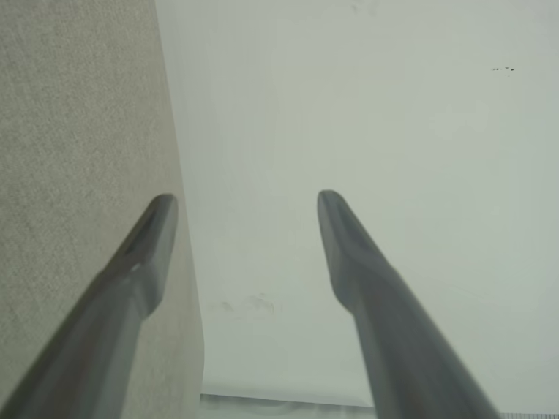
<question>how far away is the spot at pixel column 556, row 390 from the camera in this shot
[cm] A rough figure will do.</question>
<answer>The spot at pixel column 556, row 390 sits about 121 cm away.</answer>
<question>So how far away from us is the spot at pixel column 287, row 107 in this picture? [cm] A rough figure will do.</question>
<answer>Somewhere near 63 cm.</answer>
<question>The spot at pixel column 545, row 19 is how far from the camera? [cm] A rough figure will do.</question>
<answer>It's roughly 54 cm from the lens.</answer>
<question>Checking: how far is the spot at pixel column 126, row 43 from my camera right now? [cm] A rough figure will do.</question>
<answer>Roughly 26 cm.</answer>
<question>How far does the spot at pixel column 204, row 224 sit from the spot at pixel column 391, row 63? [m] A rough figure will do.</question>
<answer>Best guess: 0.50 m.</answer>
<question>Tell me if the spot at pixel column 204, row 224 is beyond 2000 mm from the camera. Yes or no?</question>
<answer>No.</answer>
